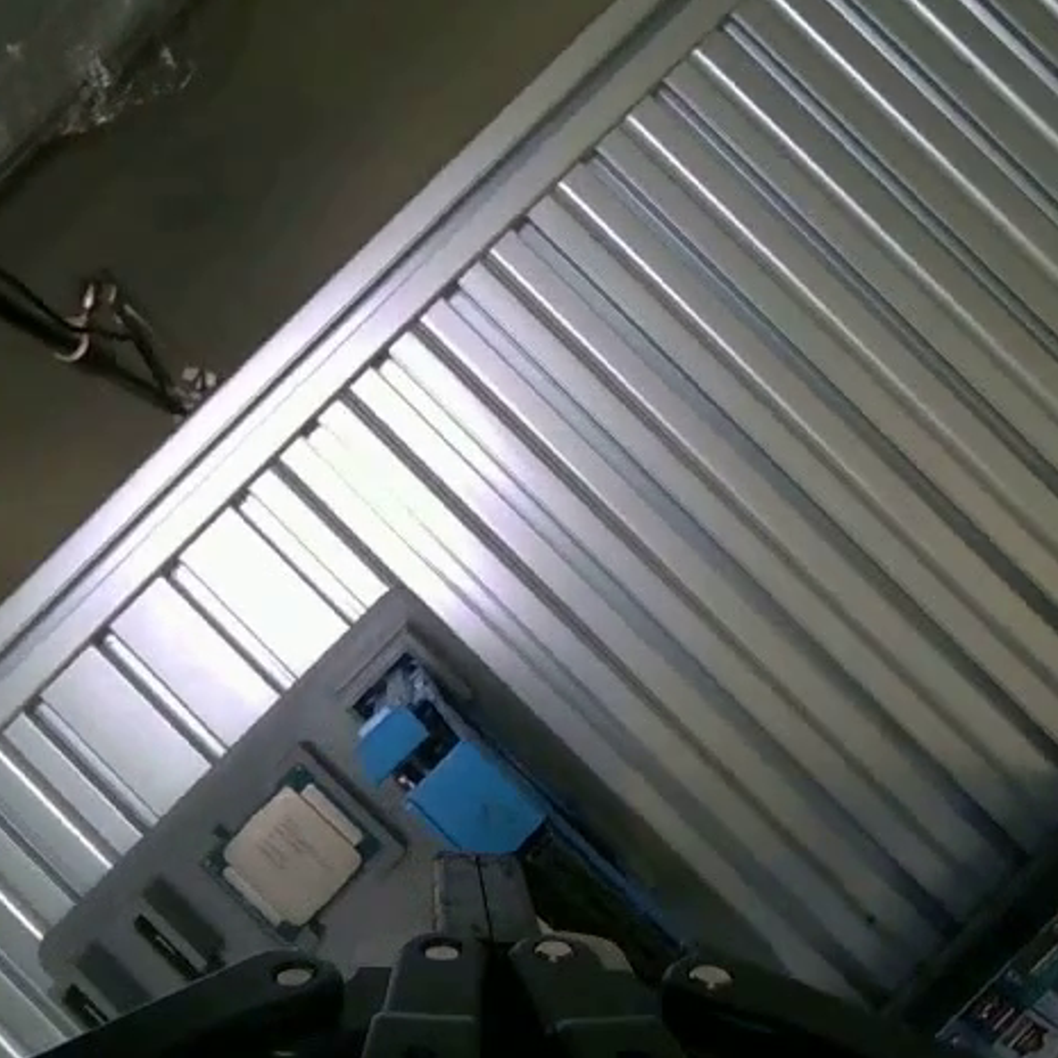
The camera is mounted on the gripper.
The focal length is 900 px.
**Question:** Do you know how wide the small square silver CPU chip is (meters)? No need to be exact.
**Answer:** 0.05 m

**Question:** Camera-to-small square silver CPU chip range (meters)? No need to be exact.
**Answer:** 0.34 m

